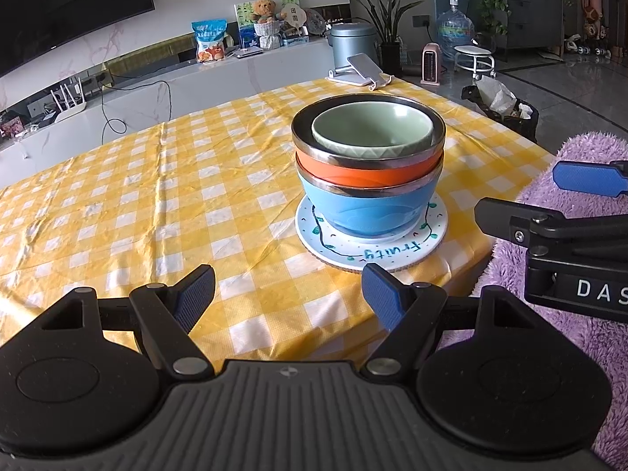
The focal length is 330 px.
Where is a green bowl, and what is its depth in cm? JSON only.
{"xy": [373, 131], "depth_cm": 29.0}
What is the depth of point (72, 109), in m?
1.49
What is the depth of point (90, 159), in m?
0.60
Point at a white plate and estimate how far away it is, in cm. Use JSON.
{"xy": [346, 252], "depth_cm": 27.7}
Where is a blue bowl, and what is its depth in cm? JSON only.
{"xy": [363, 212], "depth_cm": 24.3}
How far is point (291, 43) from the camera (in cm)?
173.5
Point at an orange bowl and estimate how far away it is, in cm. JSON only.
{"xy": [336, 174], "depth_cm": 23.0}
